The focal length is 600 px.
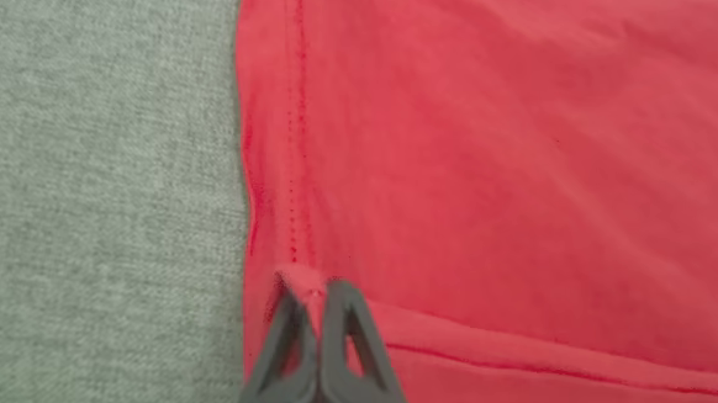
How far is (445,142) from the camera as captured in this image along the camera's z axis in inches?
6.41

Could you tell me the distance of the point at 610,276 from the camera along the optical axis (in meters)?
0.162

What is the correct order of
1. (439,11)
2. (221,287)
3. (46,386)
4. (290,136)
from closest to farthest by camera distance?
(46,386) → (221,287) → (290,136) → (439,11)

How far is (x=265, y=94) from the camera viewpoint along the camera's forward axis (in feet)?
0.483

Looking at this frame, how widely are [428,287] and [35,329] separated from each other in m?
0.085

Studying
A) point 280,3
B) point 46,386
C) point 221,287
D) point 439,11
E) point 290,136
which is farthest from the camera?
point 439,11

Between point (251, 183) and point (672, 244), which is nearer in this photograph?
point (251, 183)

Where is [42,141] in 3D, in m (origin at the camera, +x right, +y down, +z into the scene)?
(-0.065, -0.013, 0.121)

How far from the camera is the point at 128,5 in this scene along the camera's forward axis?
0.480ft

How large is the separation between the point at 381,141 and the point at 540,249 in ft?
0.163

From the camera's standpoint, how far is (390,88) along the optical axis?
0.167 metres

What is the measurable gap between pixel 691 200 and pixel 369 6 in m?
0.116

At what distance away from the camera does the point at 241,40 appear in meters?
0.154

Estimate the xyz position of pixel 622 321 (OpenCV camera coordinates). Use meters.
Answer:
(0.069, 0.031, 0.158)

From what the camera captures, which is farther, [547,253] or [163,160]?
[547,253]

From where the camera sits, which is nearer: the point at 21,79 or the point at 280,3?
the point at 21,79

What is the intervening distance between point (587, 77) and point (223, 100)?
0.398 feet

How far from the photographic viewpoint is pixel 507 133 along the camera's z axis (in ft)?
0.565

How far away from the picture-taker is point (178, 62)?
14.4 cm

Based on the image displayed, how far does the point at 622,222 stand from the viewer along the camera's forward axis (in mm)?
177

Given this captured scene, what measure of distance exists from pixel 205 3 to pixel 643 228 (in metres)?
0.137

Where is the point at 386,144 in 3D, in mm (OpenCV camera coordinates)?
(7, -14, 157)

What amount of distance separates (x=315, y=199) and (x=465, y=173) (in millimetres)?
43
